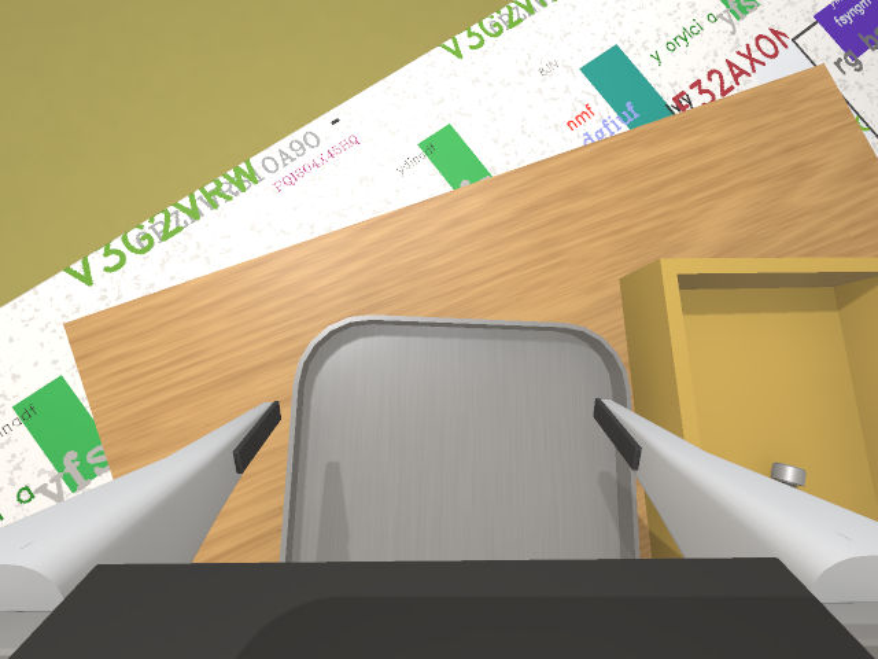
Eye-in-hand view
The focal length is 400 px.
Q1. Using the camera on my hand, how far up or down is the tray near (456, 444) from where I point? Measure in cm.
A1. 4.0 centimeters down

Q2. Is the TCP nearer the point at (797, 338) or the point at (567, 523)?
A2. the point at (567, 523)

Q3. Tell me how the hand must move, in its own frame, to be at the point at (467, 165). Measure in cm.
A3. 1.6 centimeters to the right, 8.4 centimeters up, 10.7 centimeters forward

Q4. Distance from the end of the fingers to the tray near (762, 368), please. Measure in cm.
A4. 18.4 centimeters

